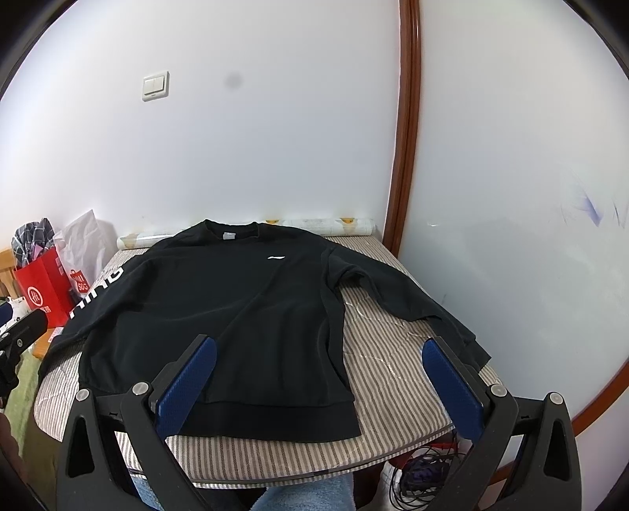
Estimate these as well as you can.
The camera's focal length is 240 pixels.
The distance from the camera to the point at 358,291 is 56.4 cm.
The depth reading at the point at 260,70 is 52.6 cm.
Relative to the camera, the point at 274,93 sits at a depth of 57.4 cm.
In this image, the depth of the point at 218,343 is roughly 36.8 cm.
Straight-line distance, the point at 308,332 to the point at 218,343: 15.9 cm.
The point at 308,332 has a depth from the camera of 41.8 cm.
